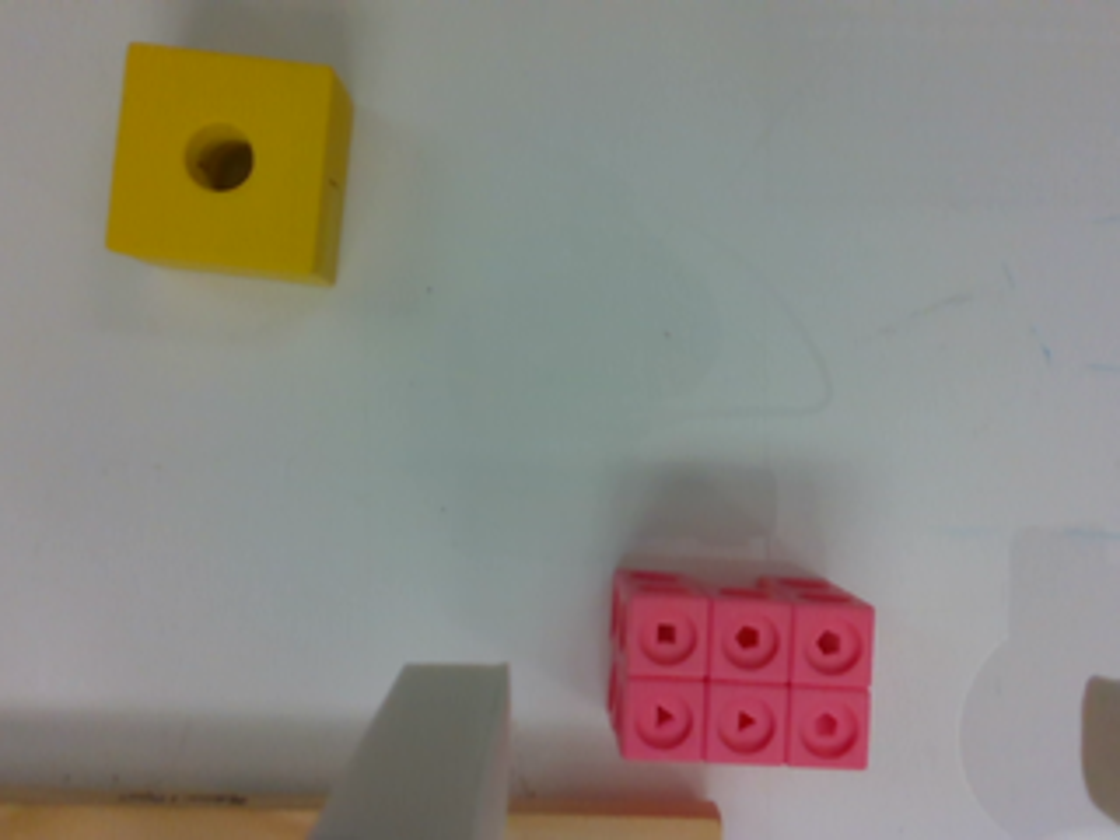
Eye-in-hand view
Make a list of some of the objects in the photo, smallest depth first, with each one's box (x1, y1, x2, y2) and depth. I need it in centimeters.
- pink linking cube block: [612, 570, 710, 679]; 25.6 cm
- pink linking cube block: [616, 679, 707, 763]; 25.7 cm
- pink linking cube block: [704, 682, 788, 766]; 25.7 cm
- pink linking cube block: [763, 578, 875, 690]; 25.7 cm
- pink linking cube block: [707, 588, 791, 686]; 25.7 cm
- pink linking cube block: [788, 686, 872, 770]; 25.9 cm
- yellow cube block: [105, 42, 354, 284]; 27.6 cm

